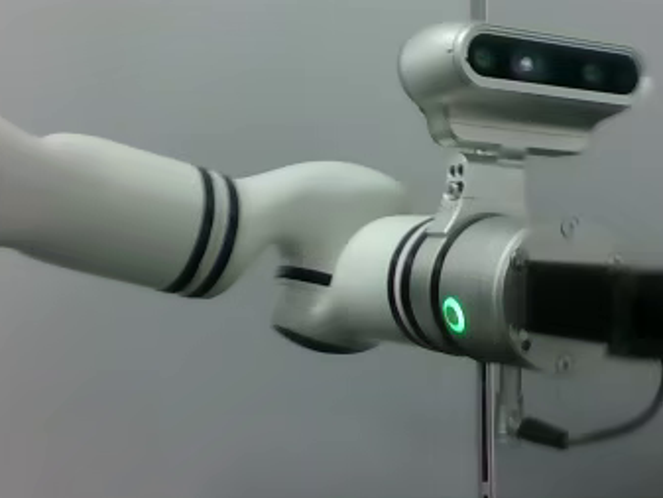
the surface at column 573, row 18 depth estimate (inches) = 28
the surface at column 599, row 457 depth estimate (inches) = 31
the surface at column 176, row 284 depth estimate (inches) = 19
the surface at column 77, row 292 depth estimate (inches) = 30
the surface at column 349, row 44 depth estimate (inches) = 28
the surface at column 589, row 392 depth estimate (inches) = 30
